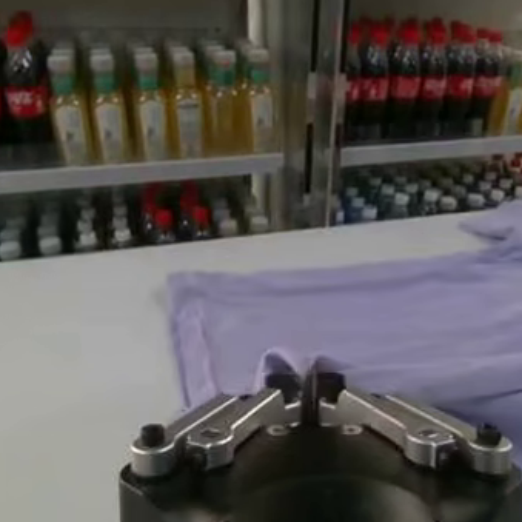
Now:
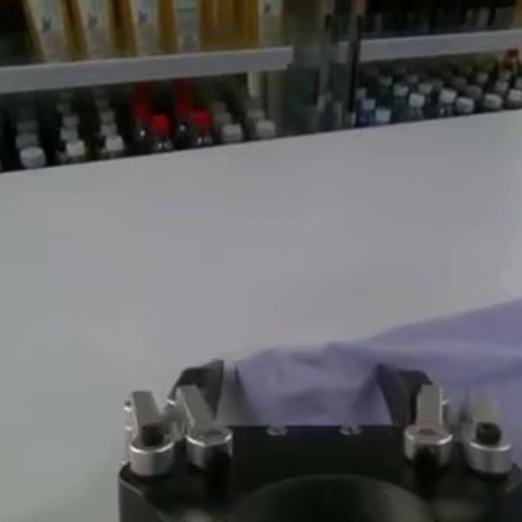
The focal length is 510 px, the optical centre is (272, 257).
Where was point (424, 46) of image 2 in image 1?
[404, 153]
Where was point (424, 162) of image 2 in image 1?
[349, 255]
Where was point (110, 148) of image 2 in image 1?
[118, 239]
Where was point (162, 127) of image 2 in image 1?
[165, 221]
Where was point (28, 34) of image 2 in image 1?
[54, 144]
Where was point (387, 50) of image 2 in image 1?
[372, 155]
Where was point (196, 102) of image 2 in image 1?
[201, 199]
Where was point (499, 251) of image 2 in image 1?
[388, 329]
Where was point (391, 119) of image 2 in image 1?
[378, 216]
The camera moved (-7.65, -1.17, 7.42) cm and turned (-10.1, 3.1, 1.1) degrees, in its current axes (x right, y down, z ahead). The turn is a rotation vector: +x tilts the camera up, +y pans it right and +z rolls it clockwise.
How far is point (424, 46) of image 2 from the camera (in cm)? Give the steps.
Match in image 1: (404, 153)
Lens distortion: small
Corrected for the turn = (404, 153) rotated by (10.1, -3.1, -1.1) degrees = (378, 54)
Shift in x = 378 - 424 = -46 px
Pixels from centre = 378 - 272 = 106 px
Depth = (focal length * move right - pixels from centre * move ahead) / shift = (510 * (-7.65) - 106 * 7.42) / (-46) = (-3901.5 - 786.52) / (-46) = -4688.02 / (-46) = 101.9 cm
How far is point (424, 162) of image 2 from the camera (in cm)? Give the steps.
Match in image 1: (349, 255)
Lens distortion: small
Corrected for the turn = (349, 255) rotated by (10.1, -3.1, -1.1) degrees = (321, 163)
Shift in x = 321 - 424 = -103 px
Pixels from centre = 321 - 272 = 49 px
Depth = (focal length * move right - pixels from centre * move ahead) / shift = (510 * (-7.65) - 49 * 7.42) / (-103) = (-3901.5 - 363.58) / (-103) = -4265.08 / (-103) = 41.4 cm
